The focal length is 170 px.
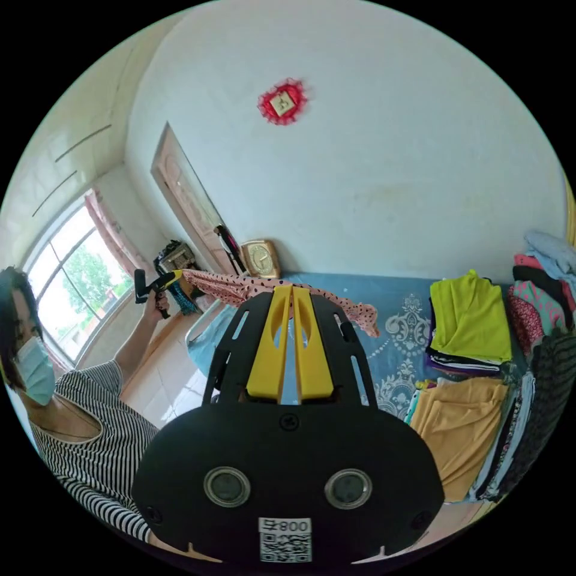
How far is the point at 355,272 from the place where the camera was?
1229mm

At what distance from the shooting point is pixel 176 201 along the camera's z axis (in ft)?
6.907

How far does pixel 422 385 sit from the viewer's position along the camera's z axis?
0.492m

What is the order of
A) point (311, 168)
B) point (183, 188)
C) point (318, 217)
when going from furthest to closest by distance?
1. point (183, 188)
2. point (318, 217)
3. point (311, 168)

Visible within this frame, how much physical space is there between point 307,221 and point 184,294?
9.286 ft

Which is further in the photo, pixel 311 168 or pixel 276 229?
pixel 276 229

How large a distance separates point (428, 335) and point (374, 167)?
2.936 feet

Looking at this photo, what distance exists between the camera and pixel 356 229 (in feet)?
3.245

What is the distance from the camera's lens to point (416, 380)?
21.48 inches

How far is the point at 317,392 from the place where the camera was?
0.059 metres

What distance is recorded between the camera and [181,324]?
3.359m

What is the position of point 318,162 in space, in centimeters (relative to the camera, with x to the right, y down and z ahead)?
(16.4, -75.4, 80.6)

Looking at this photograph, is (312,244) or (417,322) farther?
(312,244)

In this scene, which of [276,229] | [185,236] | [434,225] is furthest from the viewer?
[185,236]

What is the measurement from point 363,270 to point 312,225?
49.7 centimetres

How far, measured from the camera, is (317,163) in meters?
0.809

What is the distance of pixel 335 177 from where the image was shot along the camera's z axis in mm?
823

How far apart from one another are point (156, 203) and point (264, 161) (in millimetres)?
2775

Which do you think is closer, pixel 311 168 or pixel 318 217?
pixel 311 168

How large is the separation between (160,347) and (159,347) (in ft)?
0.151

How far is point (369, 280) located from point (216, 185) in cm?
160.3

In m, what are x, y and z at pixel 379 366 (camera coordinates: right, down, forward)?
(0.419, 0.349, 0.679)

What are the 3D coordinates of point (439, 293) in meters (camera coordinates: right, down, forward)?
(0.716, 0.004, 0.616)
